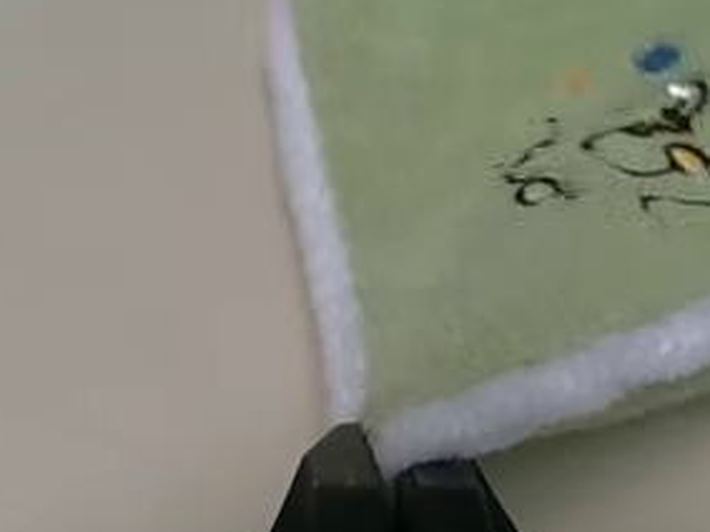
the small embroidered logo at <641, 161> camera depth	16.9 cm
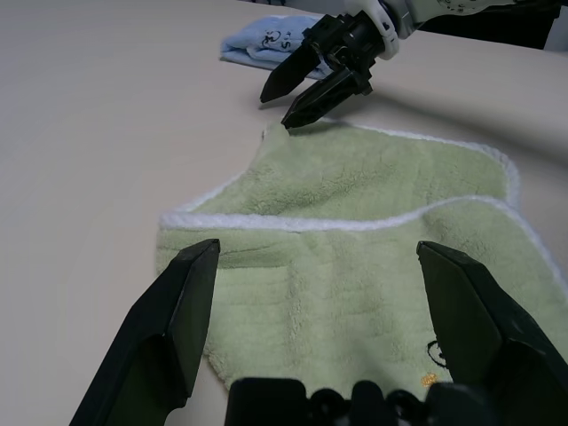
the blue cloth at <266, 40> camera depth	43.5 cm
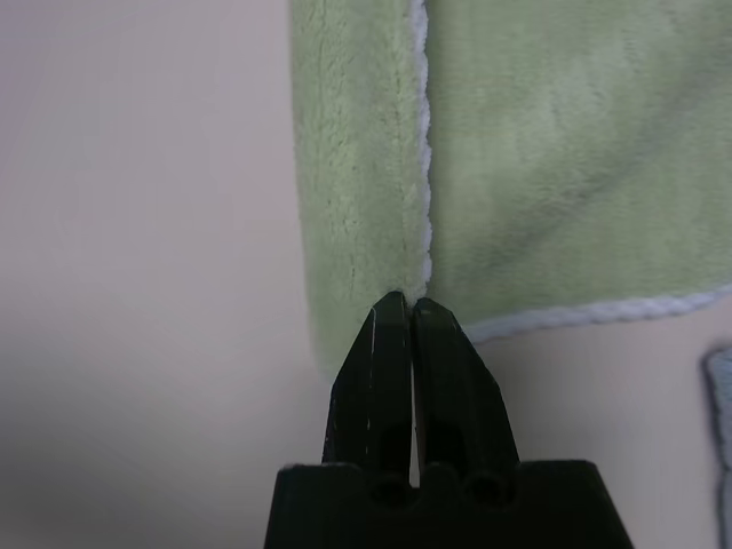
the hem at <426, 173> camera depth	13.5 cm
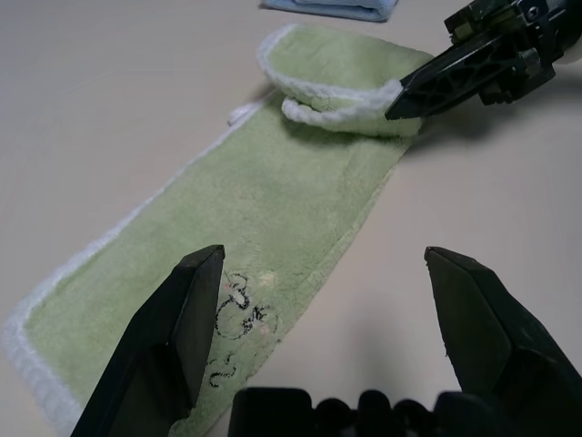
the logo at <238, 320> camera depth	17.0 cm
